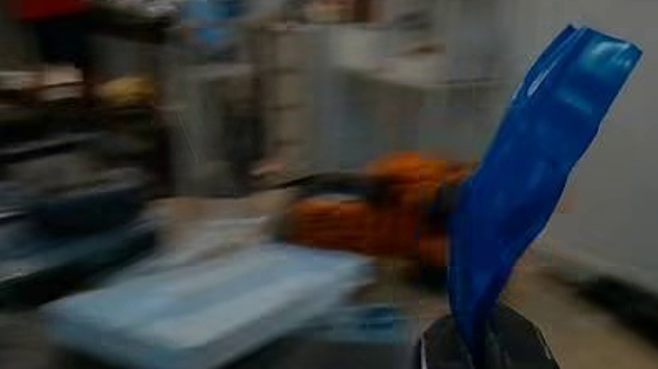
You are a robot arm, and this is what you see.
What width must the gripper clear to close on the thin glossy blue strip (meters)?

0.012

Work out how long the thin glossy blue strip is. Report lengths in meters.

0.042

